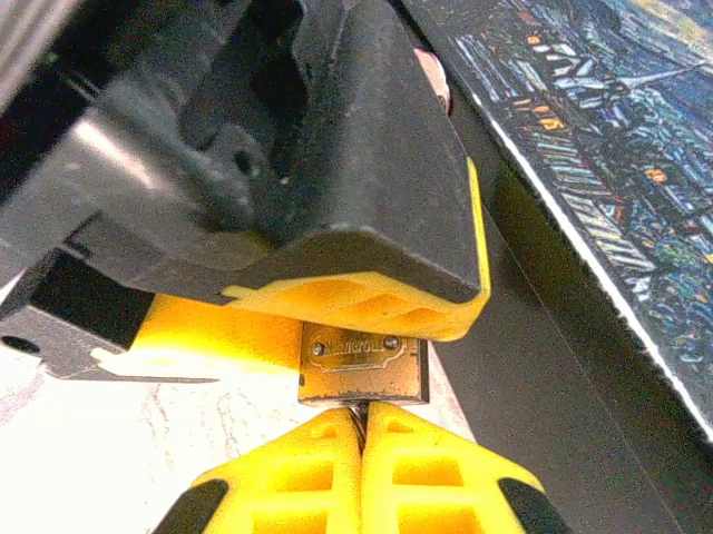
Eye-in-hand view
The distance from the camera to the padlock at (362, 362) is 0.095 meters.
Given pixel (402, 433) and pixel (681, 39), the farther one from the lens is pixel (681, 39).
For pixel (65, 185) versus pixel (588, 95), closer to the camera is pixel (65, 185).
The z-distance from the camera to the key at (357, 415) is 0.089 meters.
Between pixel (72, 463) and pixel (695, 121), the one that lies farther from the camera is pixel (72, 463).
